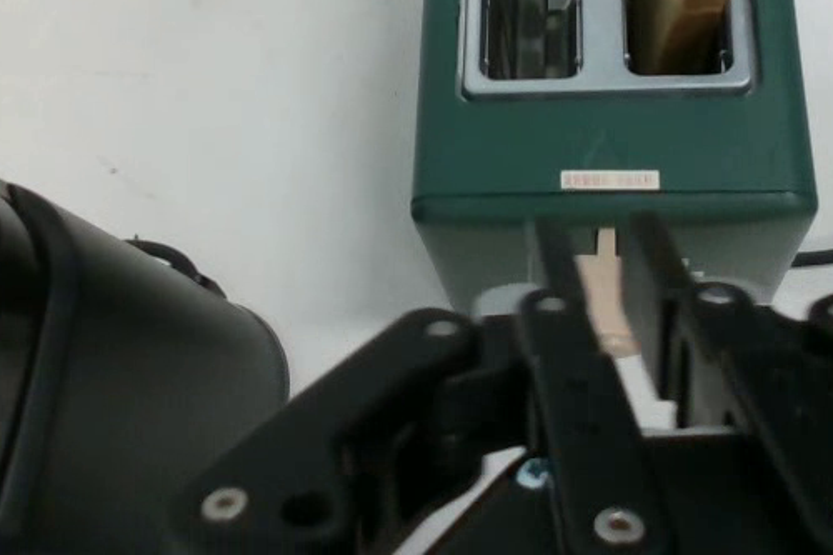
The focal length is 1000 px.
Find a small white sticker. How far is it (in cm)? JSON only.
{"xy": [573, 179], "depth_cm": 31.8}
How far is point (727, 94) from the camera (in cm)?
32.3
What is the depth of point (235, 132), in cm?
52.4
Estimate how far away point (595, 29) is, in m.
0.336
